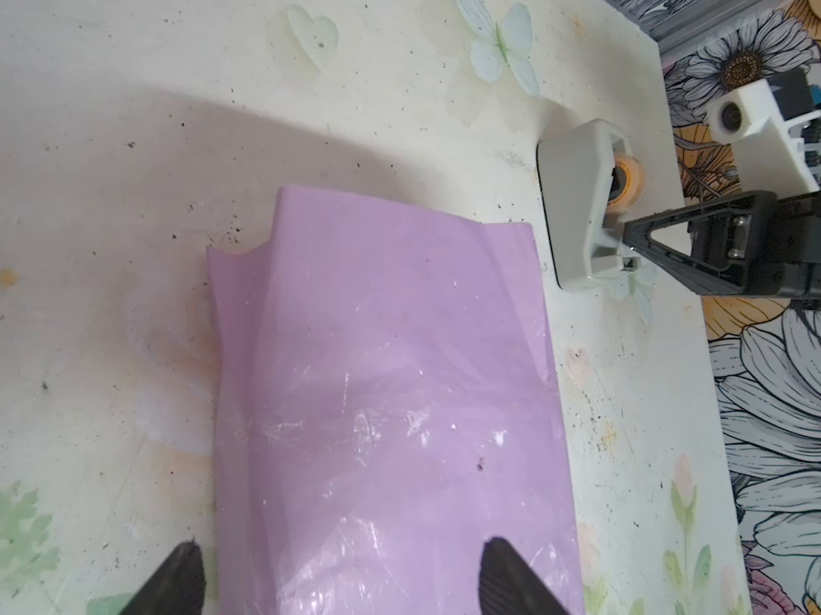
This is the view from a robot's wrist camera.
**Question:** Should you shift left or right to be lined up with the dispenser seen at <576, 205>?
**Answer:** Right.

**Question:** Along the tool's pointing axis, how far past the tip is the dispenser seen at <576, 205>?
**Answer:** Approx. 28.0 cm.

